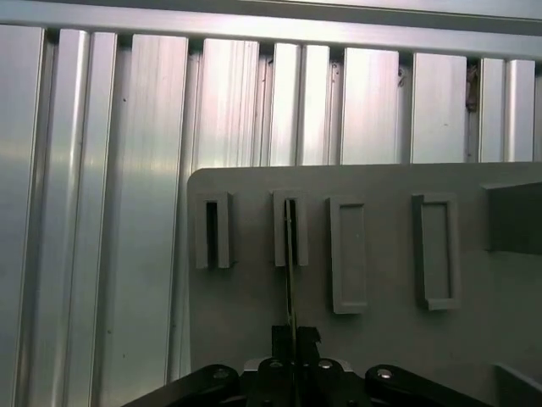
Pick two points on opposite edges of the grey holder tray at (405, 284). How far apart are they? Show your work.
Real size ≈ 10.8 cm
Edges: (365, 166), (365, 371)
Size in the image = 371 - 166 = 205 px
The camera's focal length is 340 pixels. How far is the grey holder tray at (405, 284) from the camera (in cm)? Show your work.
Depth = focal length * real size / size in the image = 340 * 10.8 / 205 = 17.9 cm
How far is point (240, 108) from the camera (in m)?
0.19
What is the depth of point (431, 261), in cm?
17.0
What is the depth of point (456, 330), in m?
0.18
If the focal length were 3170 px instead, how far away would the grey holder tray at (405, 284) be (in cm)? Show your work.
Depth = focal length * real size / size in the image = 3170 * 10.8 / 205 = 167.0 cm
